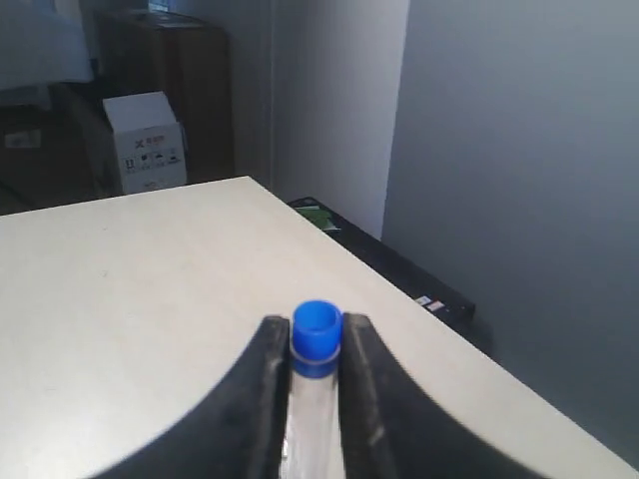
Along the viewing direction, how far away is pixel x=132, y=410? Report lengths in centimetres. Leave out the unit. 43.7
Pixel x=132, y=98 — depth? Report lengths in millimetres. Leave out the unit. 1493
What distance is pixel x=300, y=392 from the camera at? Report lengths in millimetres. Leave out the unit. 120
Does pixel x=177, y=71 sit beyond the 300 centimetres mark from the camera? No
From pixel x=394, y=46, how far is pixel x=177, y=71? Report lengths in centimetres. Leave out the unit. 89.9
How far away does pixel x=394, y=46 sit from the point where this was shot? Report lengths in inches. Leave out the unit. 40.2
